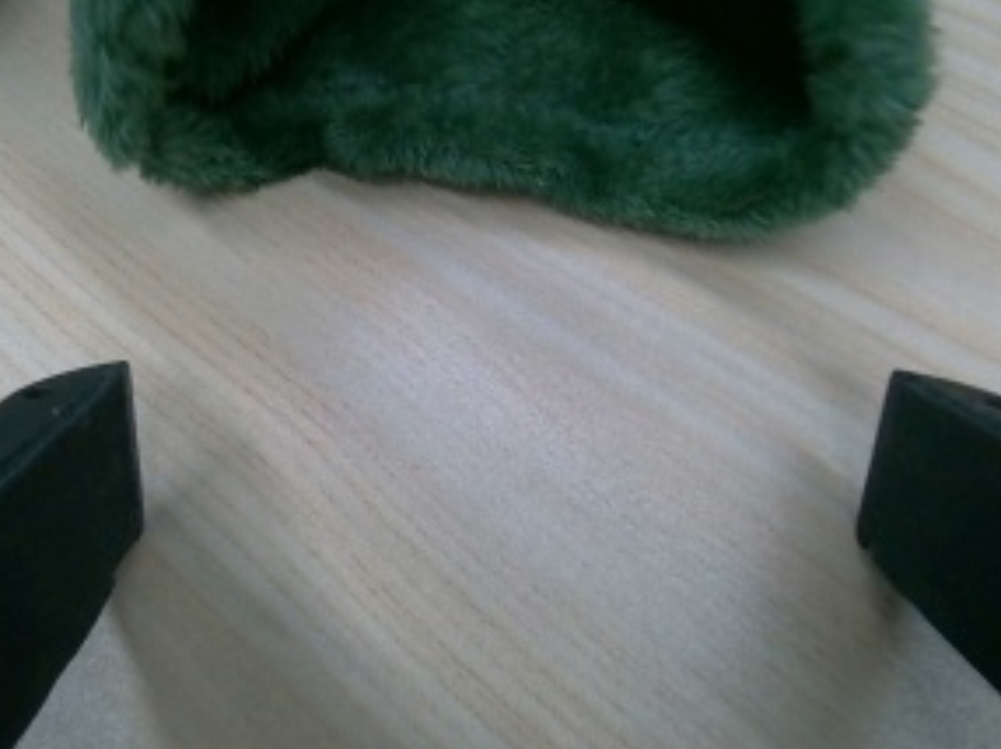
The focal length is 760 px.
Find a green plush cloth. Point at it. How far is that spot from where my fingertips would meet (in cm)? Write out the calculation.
Where the fingertips would meet: pixel (482, 380), depth ≈ 11.2 cm
Green plush cloth: pixel (652, 68), depth ≈ 12.0 cm
Ahead = object depth - fingertip depth = 12.0 - 11.2 = 0.8 cm
Right of the fingertips ≈ 2.8 cm
Down from the fingertips ≈ -4.9 cm
Straight-line distance = sqrt(ahead^2 + right^2 + down^2) = sqrt(0.8^2 + 2.8^2 + (-4.9)^2) = 5.7 cm
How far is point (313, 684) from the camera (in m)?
0.090
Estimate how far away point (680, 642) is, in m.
0.091
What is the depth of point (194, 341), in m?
0.110
